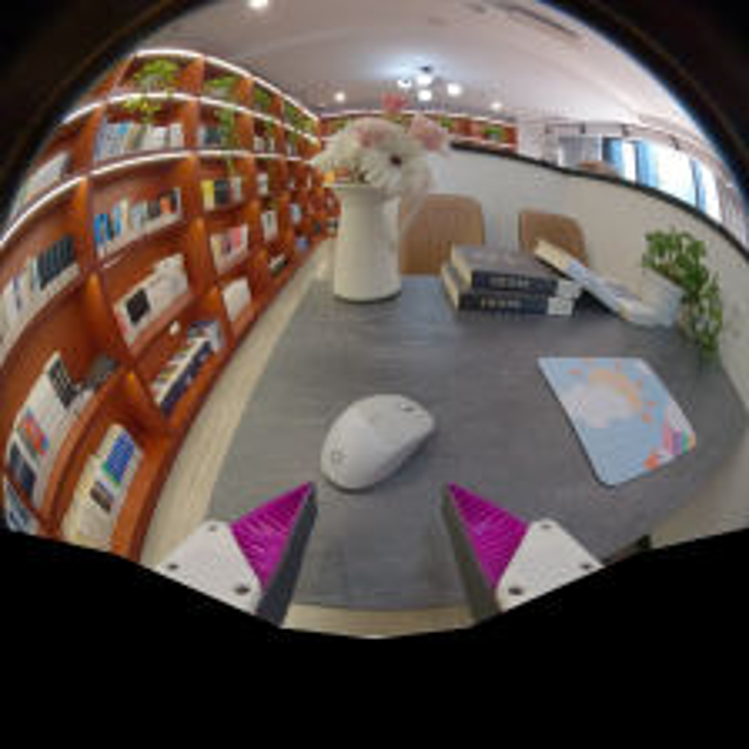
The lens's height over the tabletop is 21.6 cm.
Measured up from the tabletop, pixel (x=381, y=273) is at 4.8 cm.
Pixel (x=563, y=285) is 5.3 cm above the tabletop.
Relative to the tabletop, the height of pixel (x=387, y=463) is 2.2 cm.
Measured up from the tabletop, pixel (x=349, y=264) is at 6.7 cm.
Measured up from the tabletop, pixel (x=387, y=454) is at 2.9 cm.
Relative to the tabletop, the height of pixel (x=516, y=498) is 0.0 cm.
